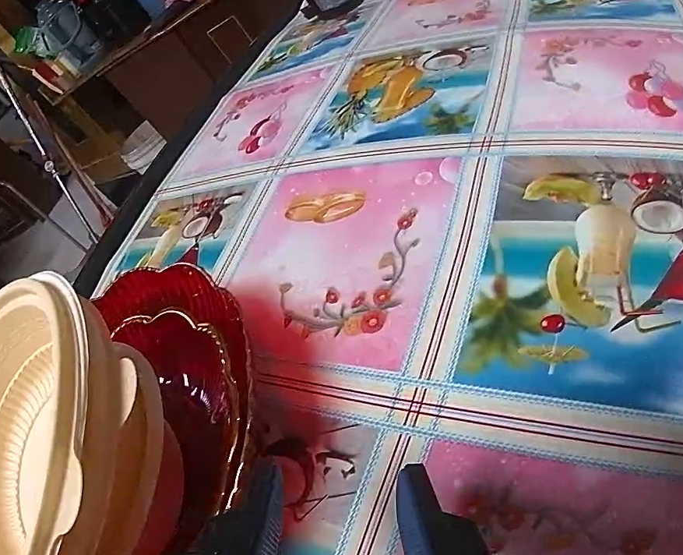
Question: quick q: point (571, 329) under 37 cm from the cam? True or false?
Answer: True

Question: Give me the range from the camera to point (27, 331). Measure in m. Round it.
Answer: Approximately 0.18 m

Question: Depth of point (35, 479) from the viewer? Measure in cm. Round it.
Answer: Approximately 18 cm

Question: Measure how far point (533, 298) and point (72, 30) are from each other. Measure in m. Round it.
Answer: Approximately 1.85 m

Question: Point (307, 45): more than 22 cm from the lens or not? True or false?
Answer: True

